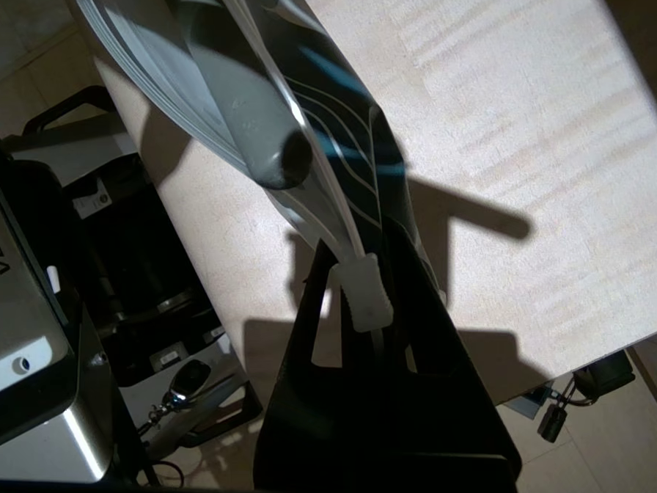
depth reading for the spot at <6, 221>:
32.5 cm
camera range to the spot at <599, 78>:
19.0 cm
the spot at <599, 78> to the spot at <582, 355> straight line:
11.1 cm
